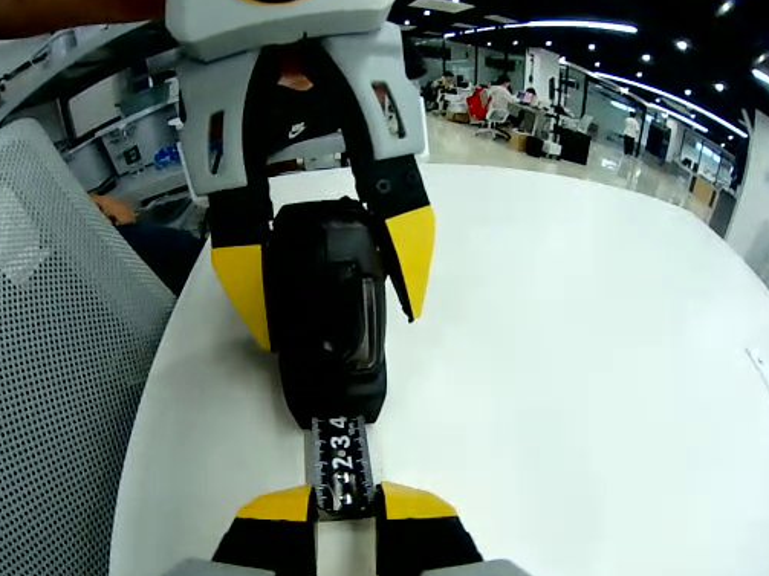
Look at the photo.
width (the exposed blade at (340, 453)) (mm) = 23
